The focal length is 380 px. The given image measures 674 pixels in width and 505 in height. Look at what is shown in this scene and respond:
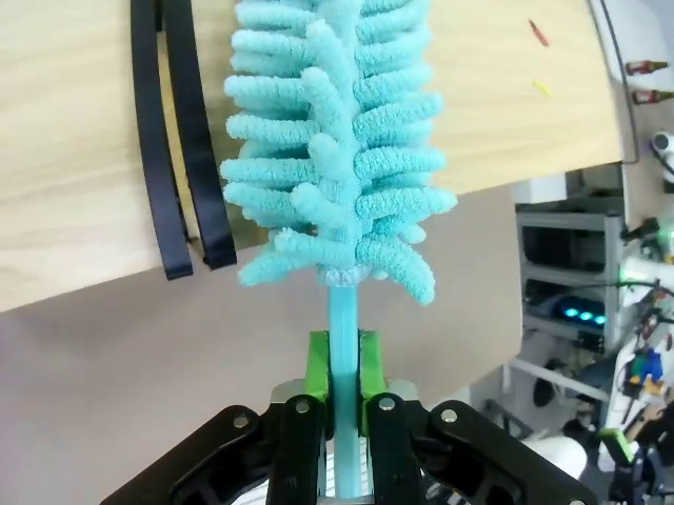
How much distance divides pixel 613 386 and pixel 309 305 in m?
1.70

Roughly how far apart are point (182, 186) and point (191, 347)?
15.67 inches

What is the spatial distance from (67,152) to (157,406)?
45.0 centimetres

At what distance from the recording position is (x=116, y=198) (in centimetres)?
13.7

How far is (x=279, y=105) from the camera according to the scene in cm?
10.8

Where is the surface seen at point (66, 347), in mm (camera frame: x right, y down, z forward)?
(-358, 119, 408)

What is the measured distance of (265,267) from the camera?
11.7cm

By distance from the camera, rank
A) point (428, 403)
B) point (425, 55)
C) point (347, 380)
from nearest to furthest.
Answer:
1. point (347, 380)
2. point (425, 55)
3. point (428, 403)

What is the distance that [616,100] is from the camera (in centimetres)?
29.1

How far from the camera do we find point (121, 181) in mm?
137

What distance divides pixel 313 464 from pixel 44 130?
0.522 ft

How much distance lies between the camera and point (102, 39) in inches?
4.84

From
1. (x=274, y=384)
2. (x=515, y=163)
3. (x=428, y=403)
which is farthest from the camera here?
(x=428, y=403)

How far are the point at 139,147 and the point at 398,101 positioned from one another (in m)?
0.10

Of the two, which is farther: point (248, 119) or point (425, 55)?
point (425, 55)

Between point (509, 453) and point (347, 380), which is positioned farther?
point (347, 380)

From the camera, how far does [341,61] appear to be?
98 millimetres

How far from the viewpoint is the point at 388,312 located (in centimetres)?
61.2

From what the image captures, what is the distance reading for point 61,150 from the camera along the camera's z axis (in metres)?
0.12

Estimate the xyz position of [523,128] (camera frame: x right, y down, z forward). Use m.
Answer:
(0.129, -0.089, 0.232)

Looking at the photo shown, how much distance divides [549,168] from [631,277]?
1544 millimetres

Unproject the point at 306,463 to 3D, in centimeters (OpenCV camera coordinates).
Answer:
(-0.7, 4.9, 8.3)

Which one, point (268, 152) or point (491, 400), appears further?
point (491, 400)
